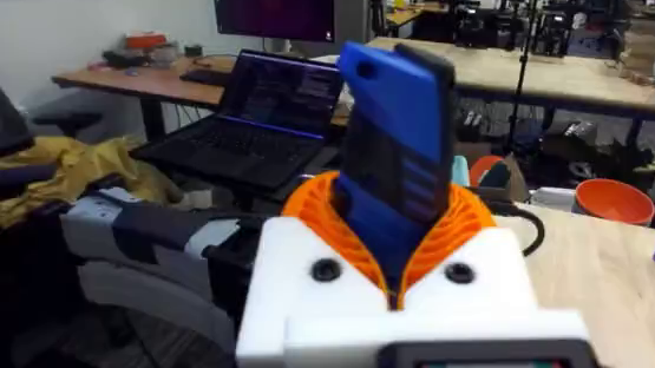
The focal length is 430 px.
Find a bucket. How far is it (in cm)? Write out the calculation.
Pixel: (609, 201)
Opposite edges: (576, 193), (654, 208)
Size in pixels = √((654 − 576)² + (208 − 193)²) = 79 px
Actual size ≈ 16.5 cm
Distance = focal length × actual size / size in pixels = 430 × 16.5 / 79 = 89.8 cm
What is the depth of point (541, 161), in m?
2.43
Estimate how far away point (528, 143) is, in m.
2.51
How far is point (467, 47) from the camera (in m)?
2.45
